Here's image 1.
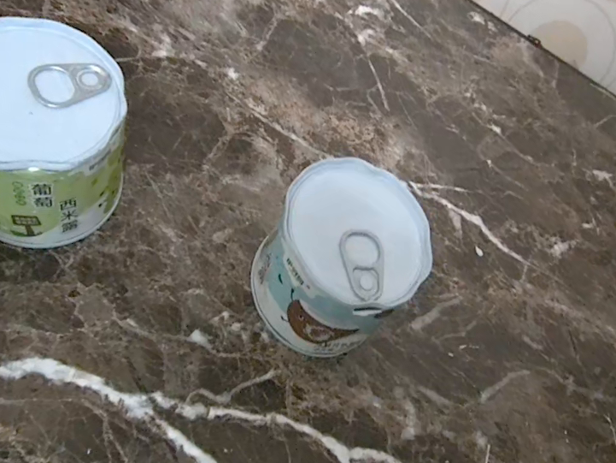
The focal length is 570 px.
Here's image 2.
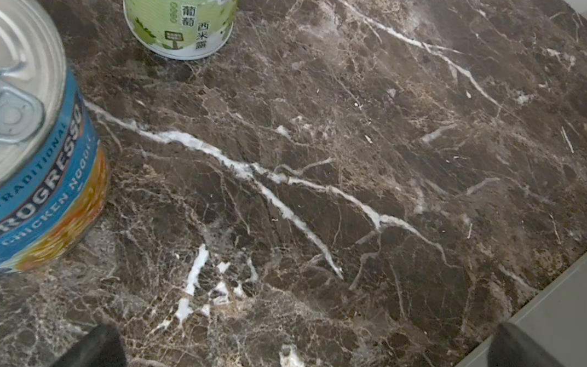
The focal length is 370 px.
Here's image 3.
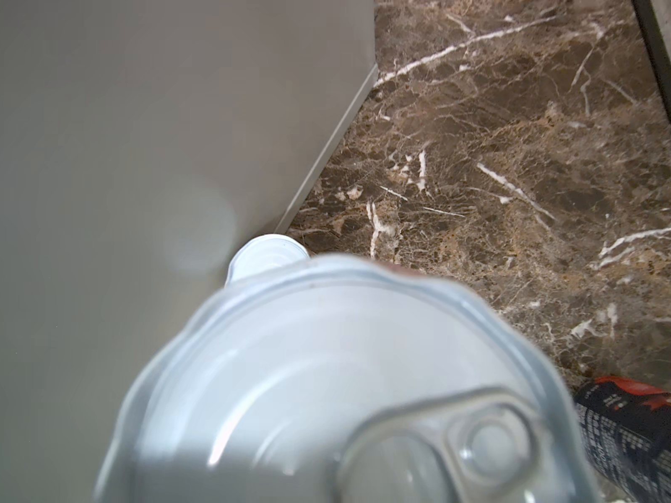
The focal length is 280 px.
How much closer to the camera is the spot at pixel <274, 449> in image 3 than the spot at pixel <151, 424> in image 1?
178 mm
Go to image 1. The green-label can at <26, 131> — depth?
236 mm
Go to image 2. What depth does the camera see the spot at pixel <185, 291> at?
217 mm
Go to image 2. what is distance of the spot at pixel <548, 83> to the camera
369 mm
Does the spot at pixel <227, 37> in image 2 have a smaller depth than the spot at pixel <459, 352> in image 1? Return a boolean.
true
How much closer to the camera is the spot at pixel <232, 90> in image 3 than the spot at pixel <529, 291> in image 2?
135 mm
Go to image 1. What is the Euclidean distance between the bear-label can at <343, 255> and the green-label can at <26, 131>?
139 mm
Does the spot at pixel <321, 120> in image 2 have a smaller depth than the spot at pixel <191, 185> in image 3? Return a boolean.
false
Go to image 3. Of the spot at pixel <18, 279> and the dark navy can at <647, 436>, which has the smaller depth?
the spot at pixel <18, 279>
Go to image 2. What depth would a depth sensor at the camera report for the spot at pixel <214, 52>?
258 mm
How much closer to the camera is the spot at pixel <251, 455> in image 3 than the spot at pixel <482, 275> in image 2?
213 mm
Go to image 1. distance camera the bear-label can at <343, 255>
258 mm
